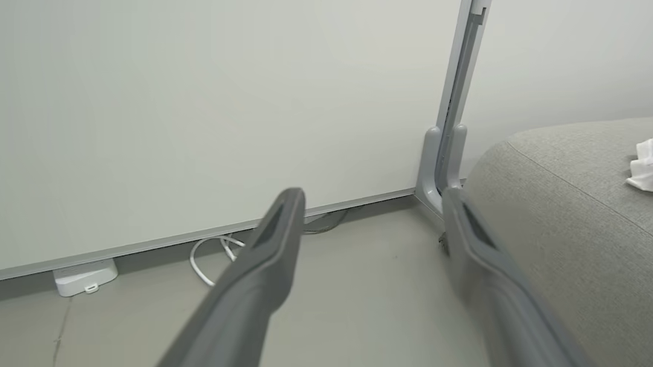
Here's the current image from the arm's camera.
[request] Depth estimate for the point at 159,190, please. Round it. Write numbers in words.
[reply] sixty-six centimetres
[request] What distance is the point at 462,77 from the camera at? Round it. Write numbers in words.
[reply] seventy-six centimetres
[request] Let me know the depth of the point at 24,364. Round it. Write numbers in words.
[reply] fifty-nine centimetres
